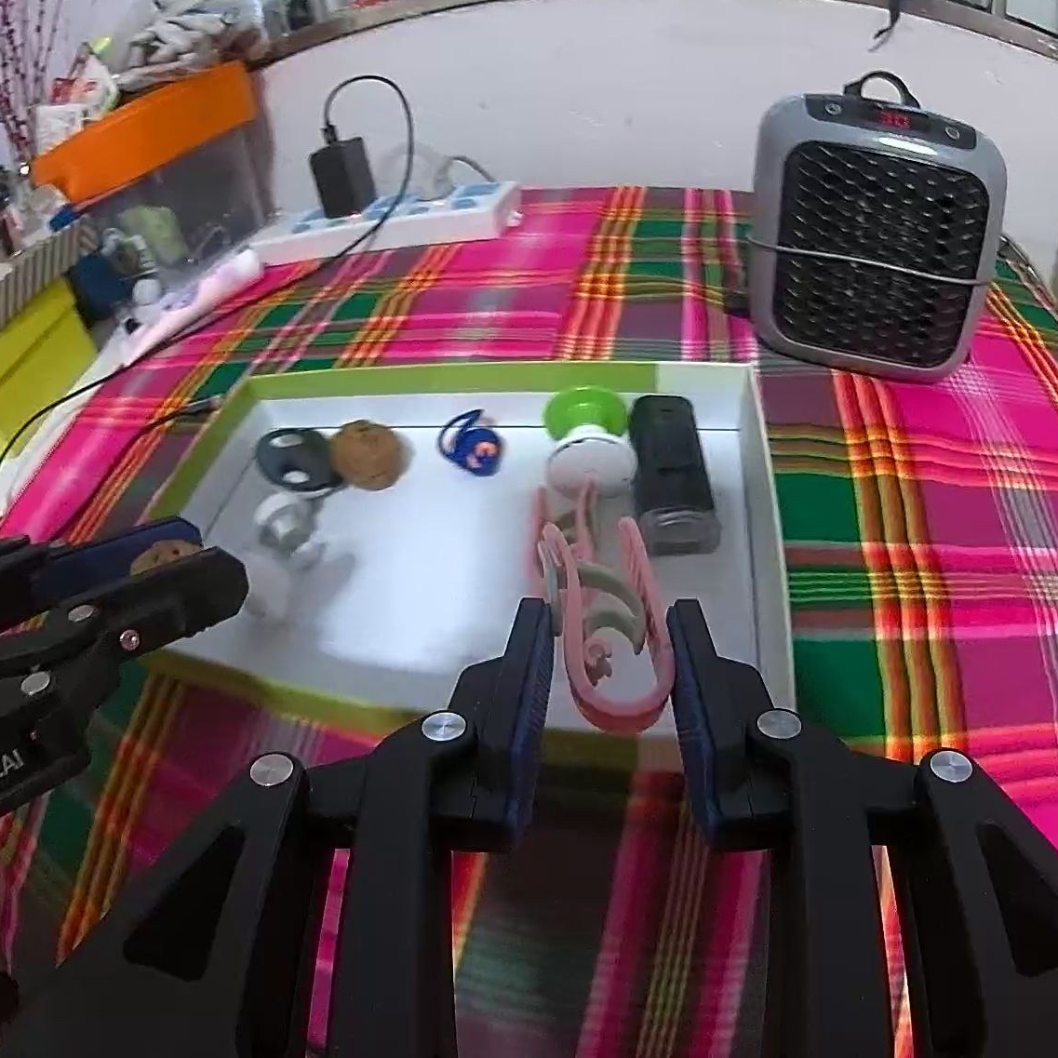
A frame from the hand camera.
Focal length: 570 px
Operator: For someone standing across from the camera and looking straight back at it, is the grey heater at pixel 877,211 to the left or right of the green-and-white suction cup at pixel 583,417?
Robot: left
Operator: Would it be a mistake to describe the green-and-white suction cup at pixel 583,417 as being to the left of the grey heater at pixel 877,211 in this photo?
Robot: no
